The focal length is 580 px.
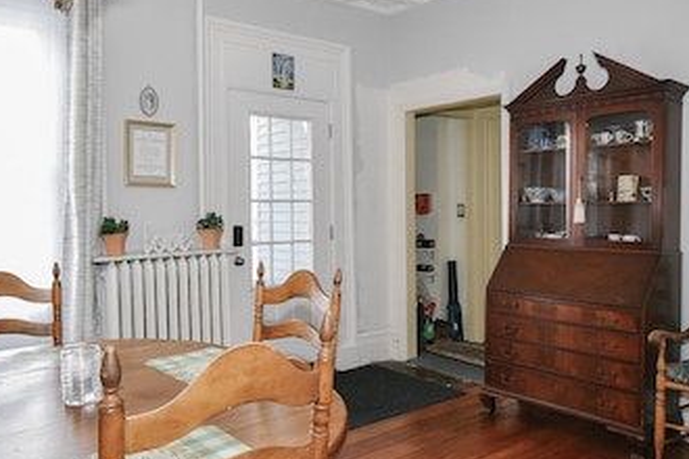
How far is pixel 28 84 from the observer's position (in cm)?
296

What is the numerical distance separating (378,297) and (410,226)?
64cm

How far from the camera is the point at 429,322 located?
5.51 meters

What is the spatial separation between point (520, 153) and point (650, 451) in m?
1.82

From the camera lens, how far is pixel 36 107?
2989 mm

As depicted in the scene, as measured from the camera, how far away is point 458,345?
5517 mm

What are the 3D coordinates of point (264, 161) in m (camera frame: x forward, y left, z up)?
(4.07, 0.58, 0.49)

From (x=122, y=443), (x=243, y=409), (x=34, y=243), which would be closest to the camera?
(x=122, y=443)

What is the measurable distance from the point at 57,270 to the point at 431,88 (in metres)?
3.10

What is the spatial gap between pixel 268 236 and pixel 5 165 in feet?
5.75

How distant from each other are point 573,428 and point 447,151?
119 inches

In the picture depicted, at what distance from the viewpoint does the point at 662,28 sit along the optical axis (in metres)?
3.37

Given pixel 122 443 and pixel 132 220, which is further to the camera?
pixel 132 220

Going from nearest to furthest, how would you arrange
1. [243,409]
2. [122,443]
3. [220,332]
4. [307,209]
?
[122,443] < [243,409] < [220,332] < [307,209]

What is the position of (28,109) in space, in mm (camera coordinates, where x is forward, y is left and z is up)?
(2966, 1689, 642)

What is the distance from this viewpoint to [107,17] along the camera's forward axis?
3.26 metres

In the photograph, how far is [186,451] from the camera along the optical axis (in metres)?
1.30

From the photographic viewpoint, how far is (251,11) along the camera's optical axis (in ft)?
12.9

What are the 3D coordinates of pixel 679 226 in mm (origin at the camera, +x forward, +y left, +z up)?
(3339, -1841, 23)

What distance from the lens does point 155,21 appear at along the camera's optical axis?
3.47m

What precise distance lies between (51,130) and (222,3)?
4.77ft

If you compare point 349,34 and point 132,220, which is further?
point 349,34

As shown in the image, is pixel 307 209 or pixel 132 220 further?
pixel 307 209
